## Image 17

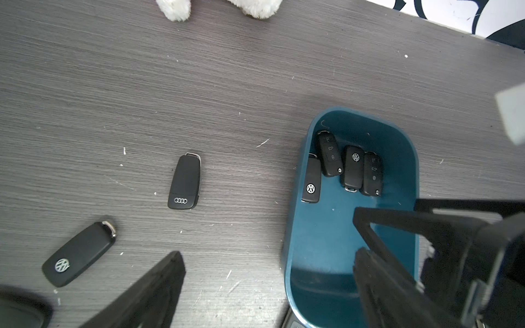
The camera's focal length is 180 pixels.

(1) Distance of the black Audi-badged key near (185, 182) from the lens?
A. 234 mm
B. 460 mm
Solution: A. 234 mm
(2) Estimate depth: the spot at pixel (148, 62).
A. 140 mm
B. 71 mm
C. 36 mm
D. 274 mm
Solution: D. 274 mm
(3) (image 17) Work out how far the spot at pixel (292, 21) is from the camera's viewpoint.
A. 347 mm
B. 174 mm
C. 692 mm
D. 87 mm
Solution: A. 347 mm
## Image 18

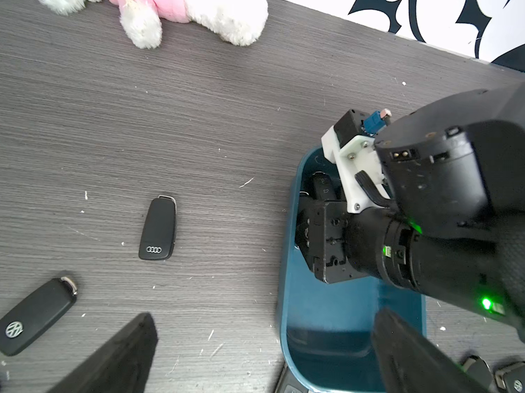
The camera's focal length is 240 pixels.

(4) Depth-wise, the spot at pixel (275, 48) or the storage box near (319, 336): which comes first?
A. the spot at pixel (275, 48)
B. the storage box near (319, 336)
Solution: B. the storage box near (319, 336)
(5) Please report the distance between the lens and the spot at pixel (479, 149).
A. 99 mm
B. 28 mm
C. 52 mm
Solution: A. 99 mm
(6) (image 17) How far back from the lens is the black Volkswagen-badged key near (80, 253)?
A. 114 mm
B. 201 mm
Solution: B. 201 mm
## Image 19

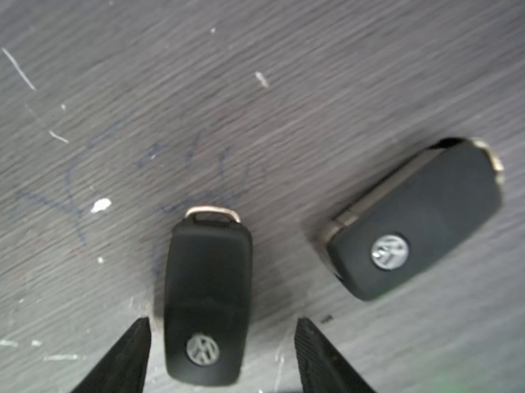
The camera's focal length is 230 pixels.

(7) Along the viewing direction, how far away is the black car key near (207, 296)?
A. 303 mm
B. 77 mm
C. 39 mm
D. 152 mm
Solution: B. 77 mm
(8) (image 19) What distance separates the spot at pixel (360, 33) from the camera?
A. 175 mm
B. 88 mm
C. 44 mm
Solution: B. 88 mm
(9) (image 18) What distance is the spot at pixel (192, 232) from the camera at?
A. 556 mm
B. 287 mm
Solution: B. 287 mm
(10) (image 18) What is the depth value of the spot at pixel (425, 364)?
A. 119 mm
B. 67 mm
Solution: B. 67 mm
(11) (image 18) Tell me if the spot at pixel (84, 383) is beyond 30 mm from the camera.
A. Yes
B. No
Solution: A. Yes
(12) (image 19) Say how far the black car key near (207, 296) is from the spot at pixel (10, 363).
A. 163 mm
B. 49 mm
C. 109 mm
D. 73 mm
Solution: C. 109 mm
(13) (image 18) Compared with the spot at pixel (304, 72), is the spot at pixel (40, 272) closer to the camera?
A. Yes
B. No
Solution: A. Yes
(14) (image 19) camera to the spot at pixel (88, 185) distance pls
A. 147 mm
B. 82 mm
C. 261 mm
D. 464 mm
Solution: B. 82 mm
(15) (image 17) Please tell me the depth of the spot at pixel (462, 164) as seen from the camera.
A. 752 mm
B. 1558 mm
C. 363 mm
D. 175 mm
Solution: C. 363 mm
